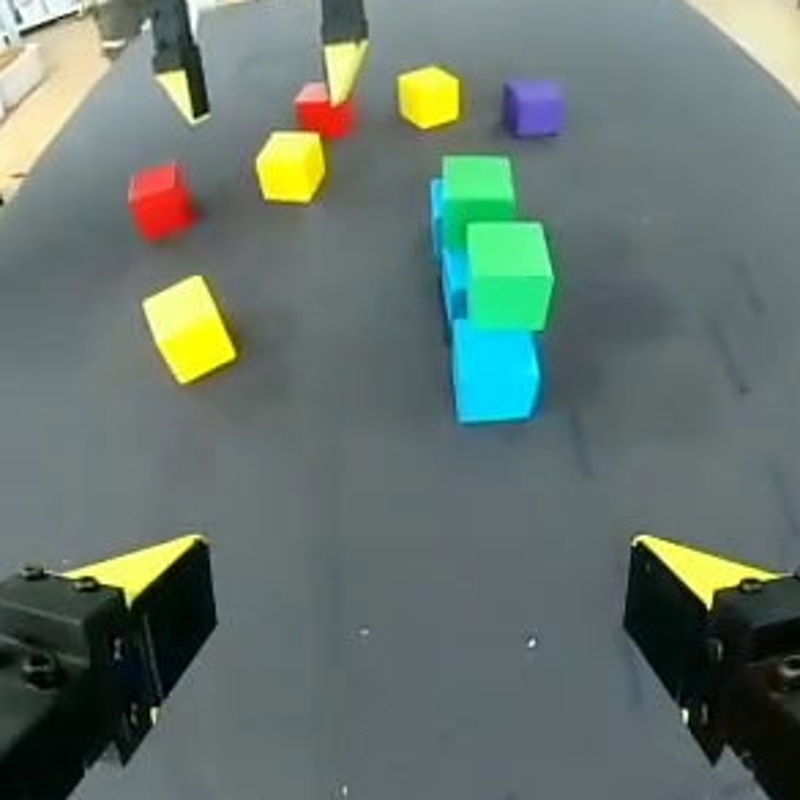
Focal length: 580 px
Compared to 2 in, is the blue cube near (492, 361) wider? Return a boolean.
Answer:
false
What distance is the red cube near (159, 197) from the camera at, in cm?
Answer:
Its depth is about 29.6 cm.
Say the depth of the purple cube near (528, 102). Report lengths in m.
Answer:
Its depth is about 0.344 m.
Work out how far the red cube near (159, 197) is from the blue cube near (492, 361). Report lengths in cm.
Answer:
Close to 21.8 cm.
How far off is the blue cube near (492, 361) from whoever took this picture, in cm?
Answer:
The depth is 21.3 cm.
